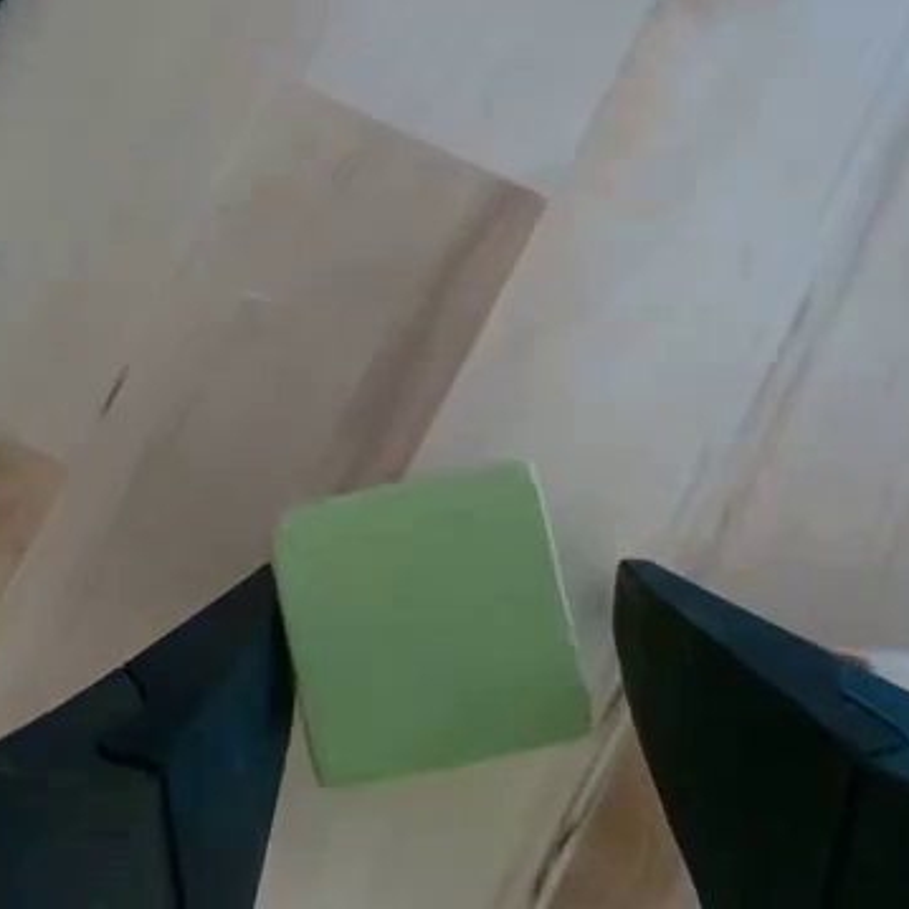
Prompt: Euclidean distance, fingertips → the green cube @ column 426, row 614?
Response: 2.2 cm

